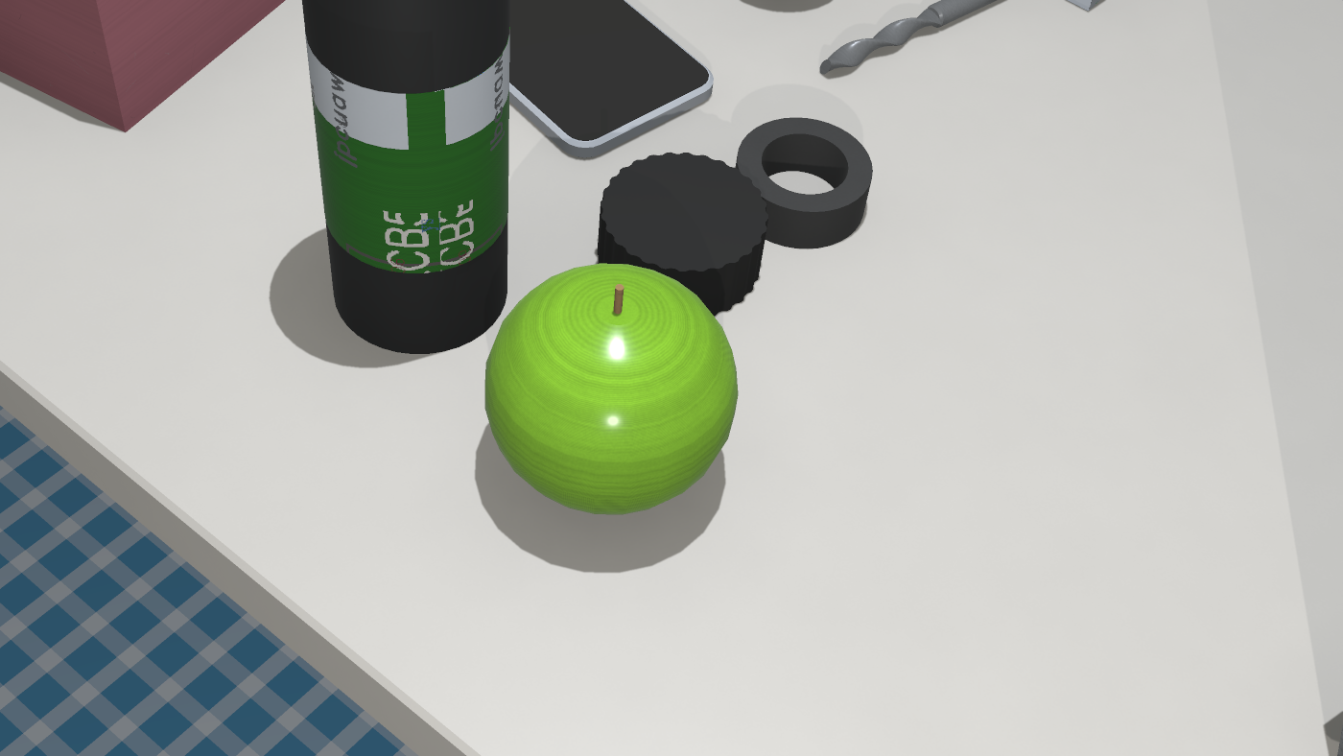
Input: Camera distance of point (x=148, y=447)? In mm, please.
Output: About 543 mm.
Input: At what distance from the camera does the cap near (x=686, y=224) appear? In mm, please.
Output: 591 mm, roughly.
Input: Give the depth of point (x=523, y=156) relative to the camera. In mm, please.
Output: 642 mm.
Input: Looking at this photo, what's the depth of point (x=947, y=721)? In mm, please.
Output: About 503 mm from the camera.
Input: Work out how far point (x=621, y=327) is from the camera's viewpoint. In mm, please.
Output: Depth: 496 mm.
Input: What's the camera's distance to point (x=478, y=82)? In mm, please.
Output: Roughly 497 mm from the viewpoint.
